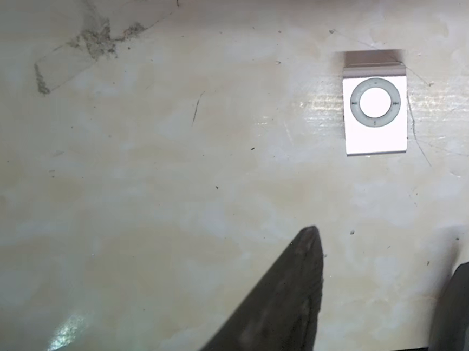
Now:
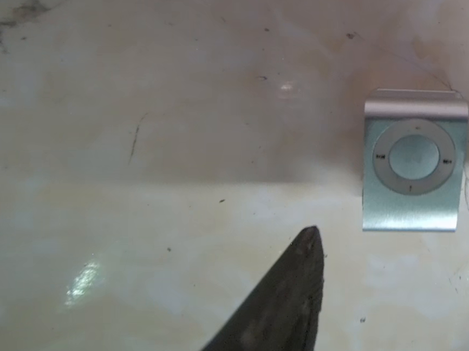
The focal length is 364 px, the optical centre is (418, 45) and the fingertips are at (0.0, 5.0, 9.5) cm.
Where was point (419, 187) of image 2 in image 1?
[380, 121]
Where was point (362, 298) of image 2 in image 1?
[350, 215]
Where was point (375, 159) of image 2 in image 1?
[351, 105]
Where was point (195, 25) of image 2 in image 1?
[235, 32]
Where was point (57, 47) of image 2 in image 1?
[149, 52]
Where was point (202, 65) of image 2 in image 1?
[239, 57]
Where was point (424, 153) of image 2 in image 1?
[381, 99]
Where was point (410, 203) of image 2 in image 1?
[375, 133]
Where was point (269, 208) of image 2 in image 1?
[285, 152]
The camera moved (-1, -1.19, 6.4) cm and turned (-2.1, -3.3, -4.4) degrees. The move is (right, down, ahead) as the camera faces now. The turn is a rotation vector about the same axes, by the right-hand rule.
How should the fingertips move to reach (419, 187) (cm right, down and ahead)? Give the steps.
Match in image 1: (380, 121)
Lens distortion: small
Corrected for the turn = (380, 121) rotated by (2.1, 3.3, 4.4) degrees = (396, 105)
Parallax in y = 105 - 187 = -82 px
Pixels from centre = 105 - 45 = 60 px
Depth = (focal length * move down - pixels from centre * move ahead) / parallax = (364 * (-1.19) - 60 * 6.4) / (-82) = (-433.16 - 384) / (-82) = -817.16 / (-82) = 10.0 cm
Right of the camera: about 0.0 cm
Down from the camera: about 3.6 cm
From the fingertips = (right, down, depth) - fingertips = (0.0, 3.6, 10.0) - (0.0, 5.0, 9.5) = (0.0, -1.4, 0.5) cm
If I closed now, would that point be between the fingertips? maybe
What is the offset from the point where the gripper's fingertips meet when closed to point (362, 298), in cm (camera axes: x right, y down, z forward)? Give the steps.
Match in image 1: (350, 215)
Lens distortion: small
Corrected for the turn = (350, 215) rotated by (2.1, 3.3, 4.4) degrees = (360, 193)
Parallax in y = 193 - 298 = -105 px
Pixels from centre = 193 - 45 = 148 px
Depth = (focal length * move down - pixels from centre * move ahead) / parallax = (364 * (-1.19) - 148 * 6.4) / (-105) = (-433.16 - 947.2) / (-105) = -1380.36 / (-105) = 13.1 cm
Right of the camera: about -2.0 cm
Down from the camera: about 8.6 cm
From the fingertips = (right, down, depth) - fingertips = (-2.0, 8.6, 13.1) - (0.0, 5.0, 9.5) = (-2.0, 3.6, 3.6) cm
If I closed now, would that point be between the fingertips? no
